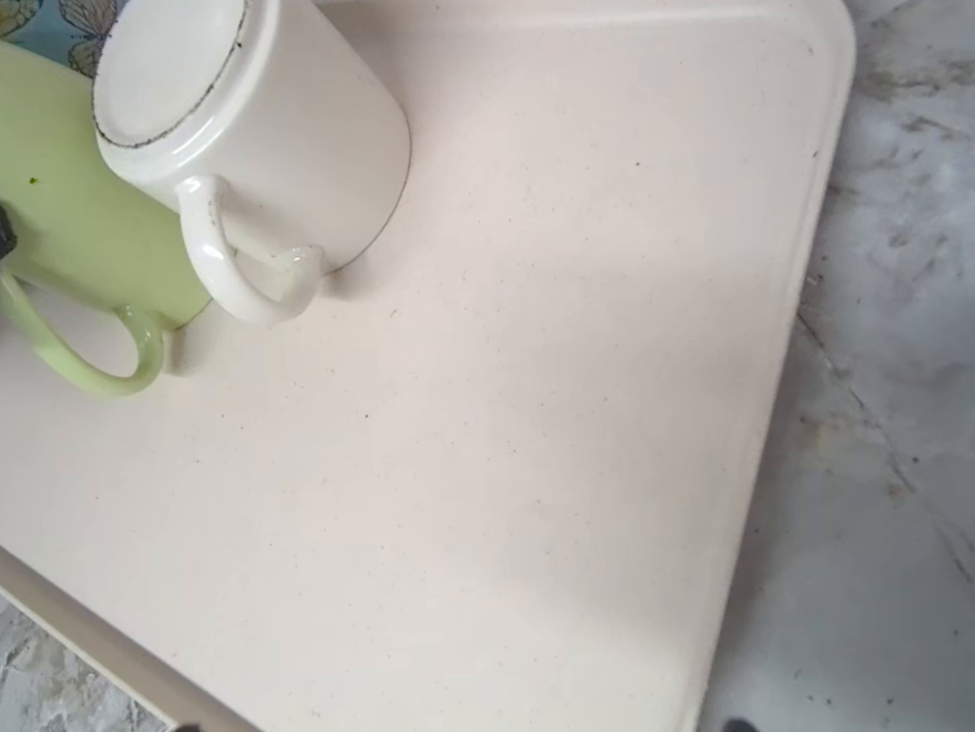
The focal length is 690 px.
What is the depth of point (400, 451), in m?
0.23
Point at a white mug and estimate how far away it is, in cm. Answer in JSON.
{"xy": [248, 120], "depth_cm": 20.2}
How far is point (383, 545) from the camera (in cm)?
22.7
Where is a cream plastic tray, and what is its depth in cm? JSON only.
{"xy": [390, 544], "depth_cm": 22.7}
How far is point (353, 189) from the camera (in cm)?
24.3
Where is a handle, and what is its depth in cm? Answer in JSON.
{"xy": [303, 264], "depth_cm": 24.5}
